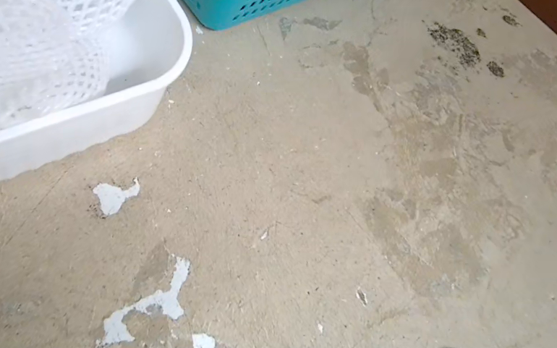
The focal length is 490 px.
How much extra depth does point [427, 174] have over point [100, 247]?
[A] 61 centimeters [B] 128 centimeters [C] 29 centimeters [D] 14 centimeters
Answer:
[D] 14 centimeters
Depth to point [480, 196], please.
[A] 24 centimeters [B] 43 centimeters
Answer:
[B] 43 centimeters
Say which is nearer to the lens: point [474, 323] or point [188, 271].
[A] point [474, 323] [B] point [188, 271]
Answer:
[B] point [188, 271]
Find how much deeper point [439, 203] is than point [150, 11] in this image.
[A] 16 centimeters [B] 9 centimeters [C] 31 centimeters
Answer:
[B] 9 centimeters
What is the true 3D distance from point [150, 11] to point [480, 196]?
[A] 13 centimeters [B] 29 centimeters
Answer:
[B] 29 centimeters
